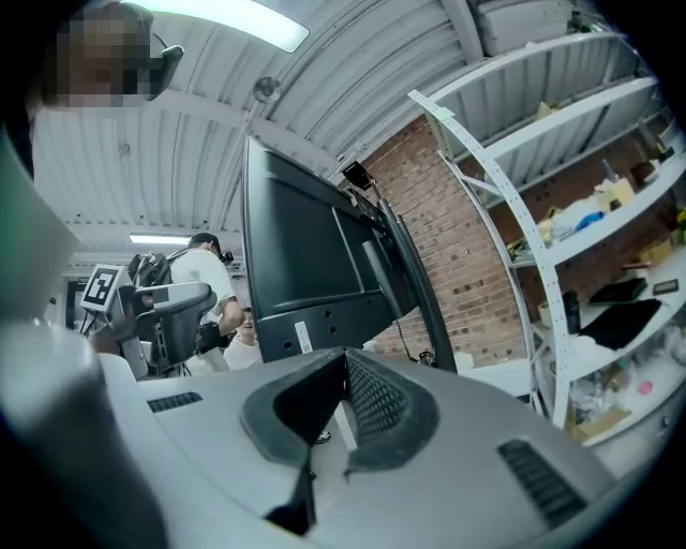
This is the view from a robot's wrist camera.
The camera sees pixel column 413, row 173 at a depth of 47.2 inches.
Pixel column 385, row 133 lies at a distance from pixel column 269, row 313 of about 72.8 inches.
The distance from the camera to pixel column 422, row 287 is 22.5 inches.
